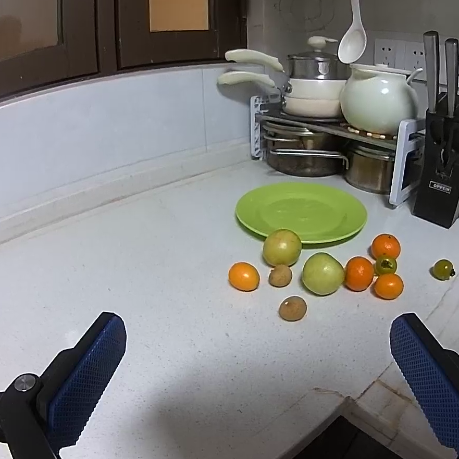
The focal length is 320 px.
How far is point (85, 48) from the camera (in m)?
0.53
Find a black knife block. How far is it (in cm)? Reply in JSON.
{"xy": [443, 182], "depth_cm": 49.9}
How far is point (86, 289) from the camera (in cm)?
38.1
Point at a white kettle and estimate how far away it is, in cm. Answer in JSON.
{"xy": [376, 106], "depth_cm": 52.6}
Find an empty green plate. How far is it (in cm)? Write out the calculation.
Pixel: (300, 213)
Endpoints: (235, 214), (367, 214)
Apparent span = 367 − 235 = 132 px
True span ≈ 22.4 cm
Distance from the camera = focal length × true span / apparent span = 320 × 22.4 / 132 = 54.3 cm
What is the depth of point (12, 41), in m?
0.42
